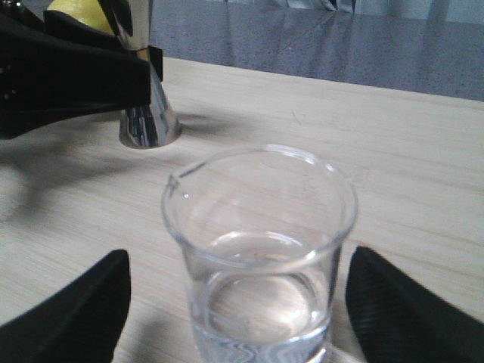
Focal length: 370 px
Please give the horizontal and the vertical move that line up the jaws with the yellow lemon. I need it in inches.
left 4.9 inches; up 3.4 inches
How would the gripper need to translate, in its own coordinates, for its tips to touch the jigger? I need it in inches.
left 2.2 inches; up 0.8 inches; forward 4.9 inches
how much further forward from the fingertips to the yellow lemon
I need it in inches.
9.1 inches
